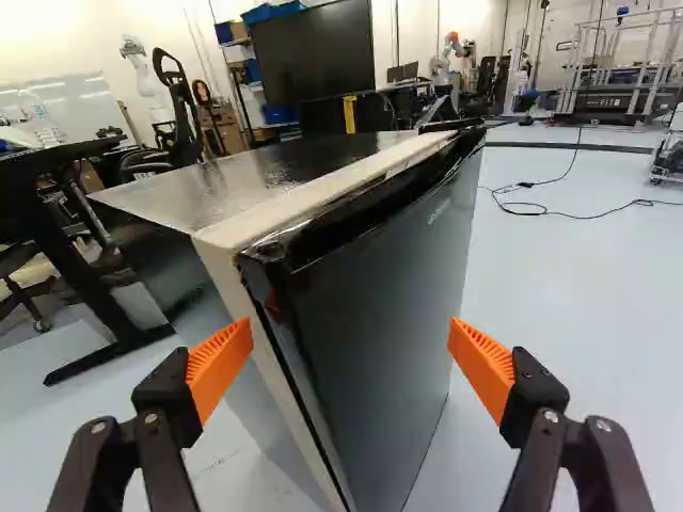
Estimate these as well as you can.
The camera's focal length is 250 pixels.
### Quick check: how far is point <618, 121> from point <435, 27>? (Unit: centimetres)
As the crow flies, point <618, 121> to point <435, 27> is 461.9 cm.

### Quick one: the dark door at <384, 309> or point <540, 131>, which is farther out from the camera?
Between point <540, 131> and the dark door at <384, 309>, the greater distance from the camera belongs to point <540, 131>.

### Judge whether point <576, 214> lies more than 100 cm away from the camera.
yes

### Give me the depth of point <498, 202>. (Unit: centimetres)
The estimated depth of point <498, 202> from the camera is 215.9 cm.

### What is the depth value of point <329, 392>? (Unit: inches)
From where the picture was taken, point <329, 392> is about 8.1 in away.

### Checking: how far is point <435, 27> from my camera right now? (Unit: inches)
The camera is separated from point <435, 27> by 238.8 in.

